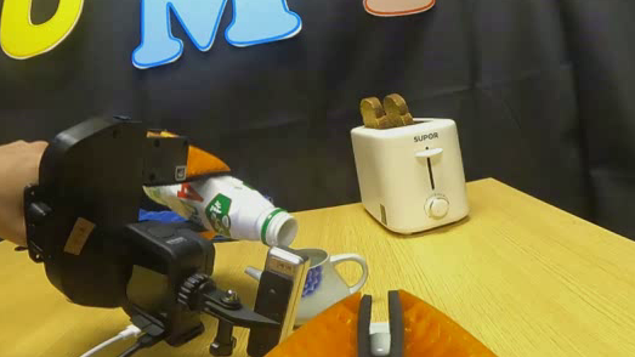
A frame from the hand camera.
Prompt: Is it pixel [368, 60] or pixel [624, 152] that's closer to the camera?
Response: pixel [624, 152]

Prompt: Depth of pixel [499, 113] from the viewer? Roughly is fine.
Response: about 715 millimetres

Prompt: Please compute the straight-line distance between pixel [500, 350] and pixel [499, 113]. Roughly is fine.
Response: about 626 millimetres

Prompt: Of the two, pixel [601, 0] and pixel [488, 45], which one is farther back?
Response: pixel [488, 45]

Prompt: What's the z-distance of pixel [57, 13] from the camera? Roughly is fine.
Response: about 658 millimetres

